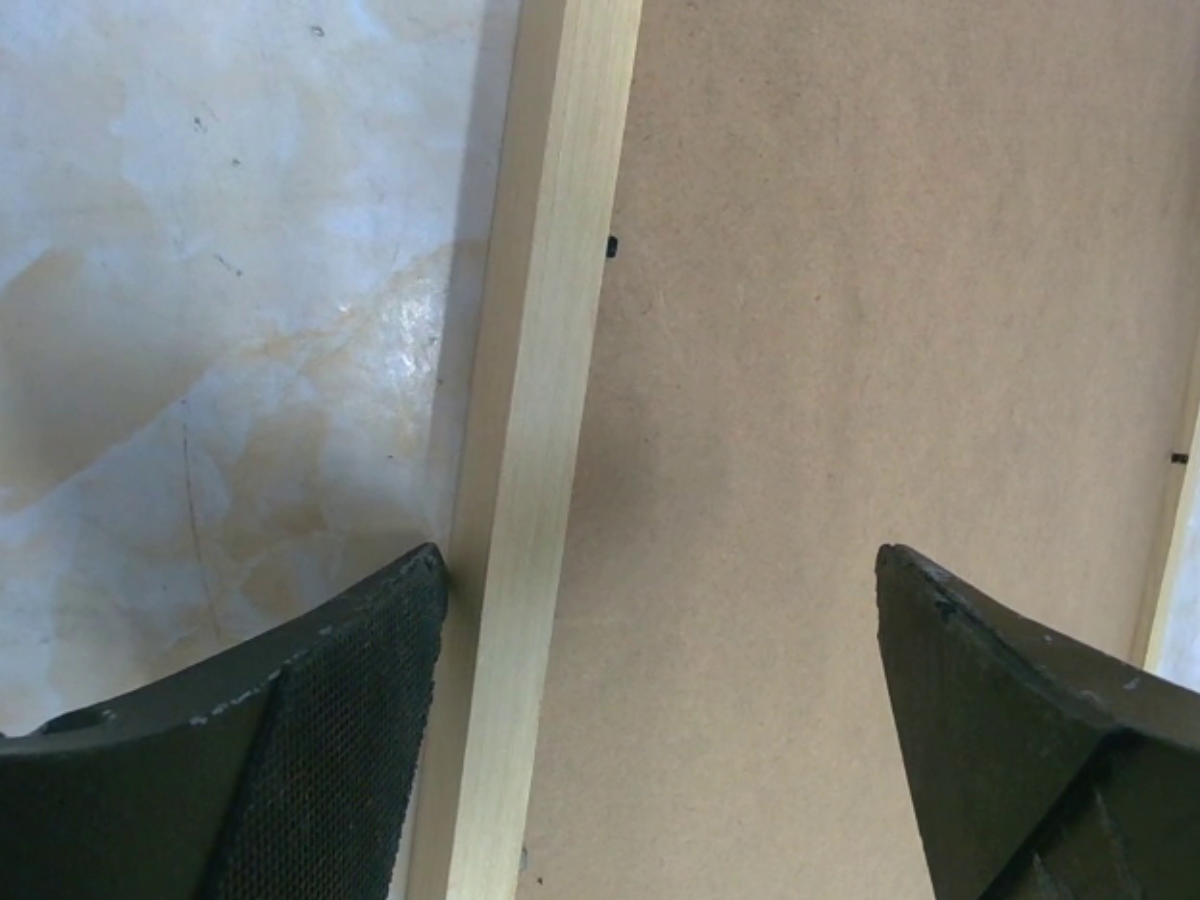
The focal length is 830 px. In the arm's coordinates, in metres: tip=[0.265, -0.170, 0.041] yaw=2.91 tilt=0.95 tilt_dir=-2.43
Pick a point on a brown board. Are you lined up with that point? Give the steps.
Brown board: at (914, 224)
Spot straight below the gripper: (586, 541)
Offset right in the image: about 0.100 m
Offset up in the image: about 0.069 m
Image right, in the arm's axes = (cos(yaw), sin(yaw)) = (cos(2.91), sin(2.91)) = (-0.973, 0.230)
Image up, in the arm's axes = (-sin(yaw), cos(yaw)) = (-0.230, -0.973)
Move = offset right * image right + offset up * image up = 0.100 * (-0.973, 0.230) + 0.069 * (-0.230, -0.973) = (-0.113, -0.044) m
New position = tip + move = (0.265, -0.170) + (-0.113, -0.044) = (0.152, -0.214) m
Distance to move = sqrt((-0.113)^2 + (-0.044)^2) = 0.121 m
Lined up (within 0.02 m)? 0.121 >= 0.02, so no
